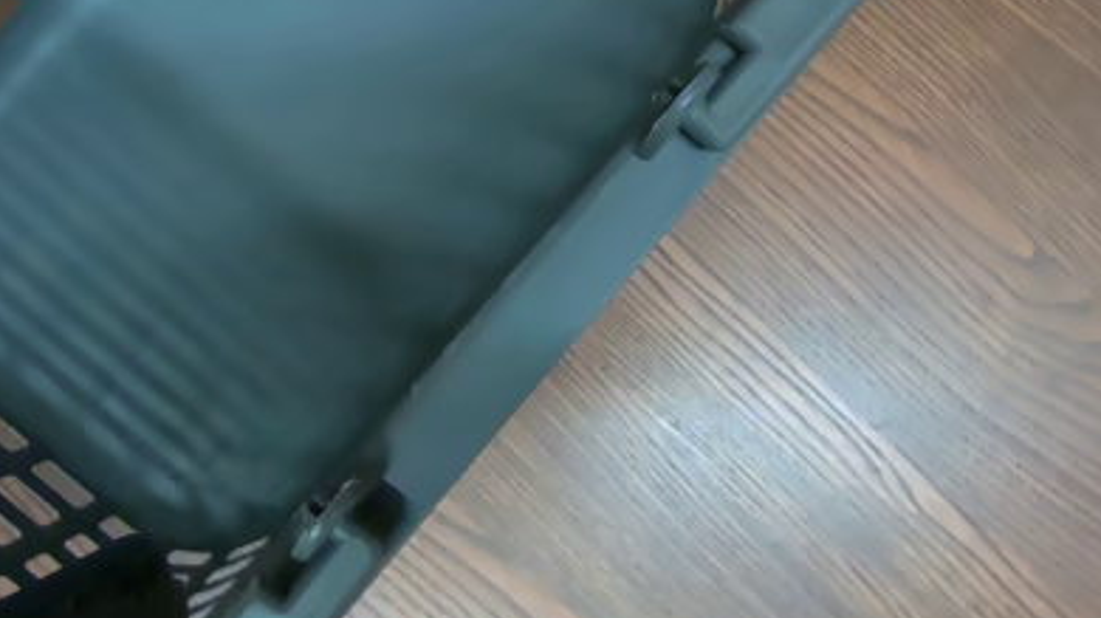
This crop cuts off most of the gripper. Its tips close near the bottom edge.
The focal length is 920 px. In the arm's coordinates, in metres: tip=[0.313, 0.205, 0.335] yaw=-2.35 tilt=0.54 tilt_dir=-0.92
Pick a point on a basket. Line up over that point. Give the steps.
Basket: pixel (221, 35)
Going straight down, the gripper lands at: (567, 390)
Error right in the picture ≈ -0.166 m
Error up in the picture ≈ 0.166 m
Picture right, in the arm's axes = (cos(yaw), sin(yaw)) = (cos(-2.35), sin(-2.35)) = (-0.703, -0.711)
Picture up, in the arm's axes = (-sin(yaw), cos(yaw)) = (0.711, -0.703)
Move = error right × picture right + error up × picture up = -0.166 × (-0.703, -0.711) + 0.166 × (0.711, -0.703) = (0.235, 0.001) m
New position = tip + move = (0.313, 0.205) + (0.235, 0.001) = (0.548, 0.206) m
Distance to move = √(0.235² + 0.001²) = 0.235 m
Lined up to begin with (within 0.02 m)? 0.235 ≥ 0.02, so no
